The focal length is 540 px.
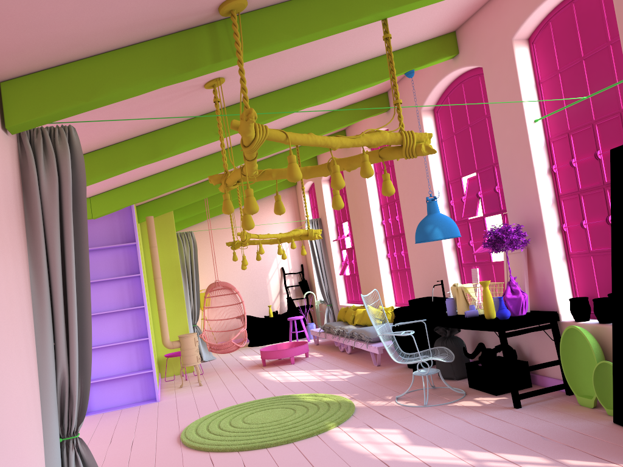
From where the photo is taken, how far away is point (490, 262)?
6.69 m

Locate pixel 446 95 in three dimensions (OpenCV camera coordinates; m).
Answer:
(1.79, -1.91, 7.14)

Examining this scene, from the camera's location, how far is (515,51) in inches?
216

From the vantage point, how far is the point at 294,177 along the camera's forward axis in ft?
11.2

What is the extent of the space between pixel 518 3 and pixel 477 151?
182 cm

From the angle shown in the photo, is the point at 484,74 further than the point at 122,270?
No

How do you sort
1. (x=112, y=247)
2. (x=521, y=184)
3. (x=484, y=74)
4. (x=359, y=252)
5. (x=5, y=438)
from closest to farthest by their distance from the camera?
(x=5, y=438), (x=521, y=184), (x=484, y=74), (x=112, y=247), (x=359, y=252)

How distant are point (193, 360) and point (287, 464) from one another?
449cm

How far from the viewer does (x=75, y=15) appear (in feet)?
9.30

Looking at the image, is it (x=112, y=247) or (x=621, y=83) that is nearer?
(x=621, y=83)

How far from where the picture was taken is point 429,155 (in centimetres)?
742

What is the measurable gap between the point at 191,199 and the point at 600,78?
6611 millimetres

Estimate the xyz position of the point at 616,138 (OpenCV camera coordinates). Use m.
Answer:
(2.64, -0.88, 4.69)

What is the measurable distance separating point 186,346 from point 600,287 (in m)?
6.05

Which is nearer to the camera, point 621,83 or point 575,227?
point 621,83

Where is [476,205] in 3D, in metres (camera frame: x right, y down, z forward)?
(2.06, -0.43, 6.72)

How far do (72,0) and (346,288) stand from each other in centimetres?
982

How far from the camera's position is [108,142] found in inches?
203

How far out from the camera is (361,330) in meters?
8.72

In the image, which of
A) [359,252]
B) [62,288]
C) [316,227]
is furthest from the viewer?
[316,227]

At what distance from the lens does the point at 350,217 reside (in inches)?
418

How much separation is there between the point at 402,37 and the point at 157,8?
334 cm

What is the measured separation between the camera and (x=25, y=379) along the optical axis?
117 inches
